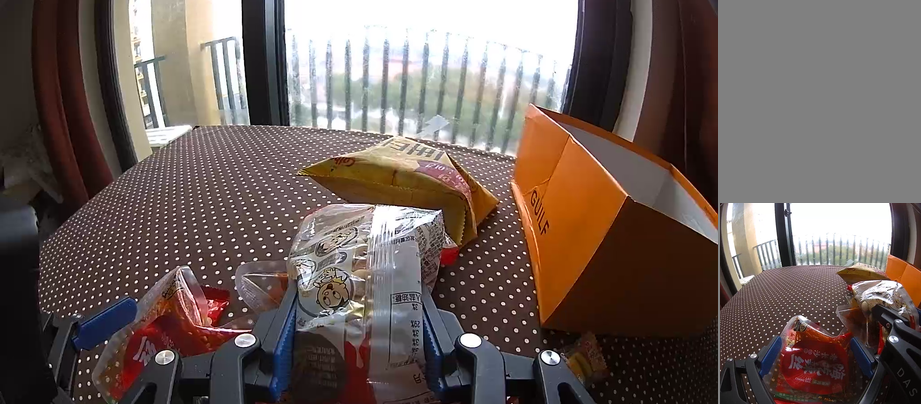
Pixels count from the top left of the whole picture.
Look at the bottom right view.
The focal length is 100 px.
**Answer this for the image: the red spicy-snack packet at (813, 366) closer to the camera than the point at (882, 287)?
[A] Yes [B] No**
A

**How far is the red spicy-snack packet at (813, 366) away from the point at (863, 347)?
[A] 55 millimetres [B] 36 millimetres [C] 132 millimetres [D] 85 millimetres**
A

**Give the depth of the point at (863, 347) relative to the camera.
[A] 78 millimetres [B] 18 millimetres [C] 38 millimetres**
A

